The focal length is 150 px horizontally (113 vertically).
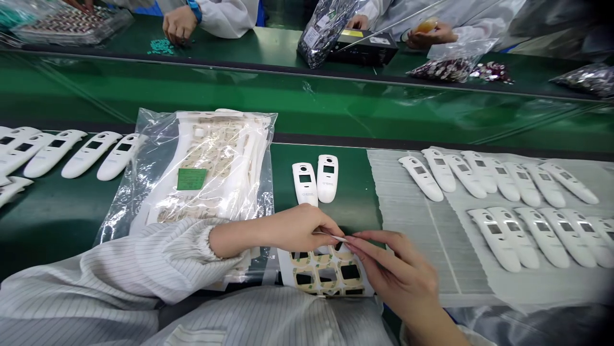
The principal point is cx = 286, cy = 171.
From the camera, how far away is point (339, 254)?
0.213 metres

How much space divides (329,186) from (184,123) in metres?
0.335

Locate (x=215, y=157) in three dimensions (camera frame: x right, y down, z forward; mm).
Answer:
(-138, -35, 290)

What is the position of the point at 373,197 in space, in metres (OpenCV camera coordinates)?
(0.179, 0.073, 0.309)

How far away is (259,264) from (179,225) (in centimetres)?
15.2

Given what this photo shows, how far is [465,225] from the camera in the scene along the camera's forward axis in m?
0.286

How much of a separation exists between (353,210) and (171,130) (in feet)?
1.459

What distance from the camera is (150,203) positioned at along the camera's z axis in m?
0.250

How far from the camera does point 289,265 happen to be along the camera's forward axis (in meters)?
0.209

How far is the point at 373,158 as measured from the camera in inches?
13.43

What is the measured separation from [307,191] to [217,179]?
0.556 feet

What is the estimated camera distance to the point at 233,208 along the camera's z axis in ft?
0.851

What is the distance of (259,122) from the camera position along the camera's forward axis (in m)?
0.329

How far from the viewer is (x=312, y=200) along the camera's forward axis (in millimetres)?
287

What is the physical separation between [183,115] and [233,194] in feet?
0.725

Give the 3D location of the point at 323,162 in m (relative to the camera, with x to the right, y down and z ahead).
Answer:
(0.079, -0.023, 0.318)

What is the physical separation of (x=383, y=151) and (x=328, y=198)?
21.1 cm

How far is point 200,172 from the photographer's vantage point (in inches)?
10.65
